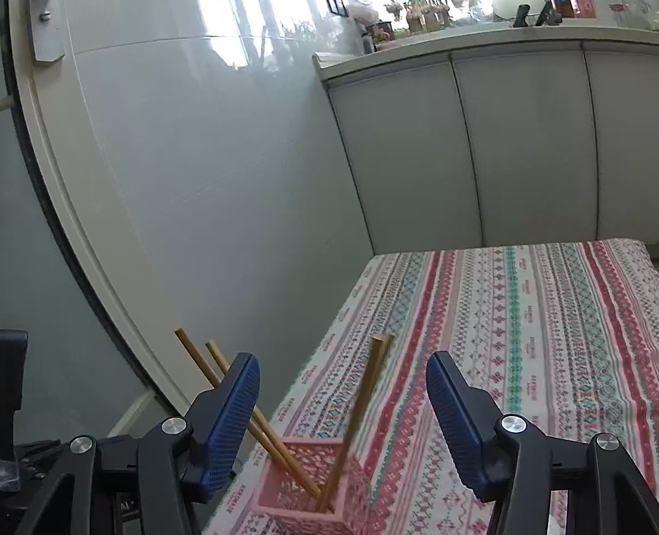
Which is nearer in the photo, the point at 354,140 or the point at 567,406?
the point at 567,406

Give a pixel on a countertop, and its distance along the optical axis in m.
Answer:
[509,35], 0.671 m

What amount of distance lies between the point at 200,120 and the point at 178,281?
0.991 ft

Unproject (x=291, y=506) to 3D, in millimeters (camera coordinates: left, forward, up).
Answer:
(39, 265, -227)

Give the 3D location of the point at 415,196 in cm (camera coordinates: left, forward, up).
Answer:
(-27.9, 107.1, 23.1)

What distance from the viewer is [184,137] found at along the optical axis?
0.538m

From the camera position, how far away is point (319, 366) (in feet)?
1.636

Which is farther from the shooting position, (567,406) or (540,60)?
(540,60)

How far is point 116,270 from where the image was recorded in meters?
0.312

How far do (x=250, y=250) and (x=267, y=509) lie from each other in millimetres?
538

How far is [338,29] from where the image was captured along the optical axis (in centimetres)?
108.8

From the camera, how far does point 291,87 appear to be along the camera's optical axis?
0.830m

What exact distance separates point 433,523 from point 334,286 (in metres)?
0.776

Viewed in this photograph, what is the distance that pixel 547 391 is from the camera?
328mm

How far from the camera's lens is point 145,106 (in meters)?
0.461

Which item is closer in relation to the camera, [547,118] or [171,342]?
[171,342]

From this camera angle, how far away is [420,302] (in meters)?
0.564

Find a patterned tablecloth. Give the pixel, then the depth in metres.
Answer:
(536, 325), 0.425 metres

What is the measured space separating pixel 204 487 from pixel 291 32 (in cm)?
106.7
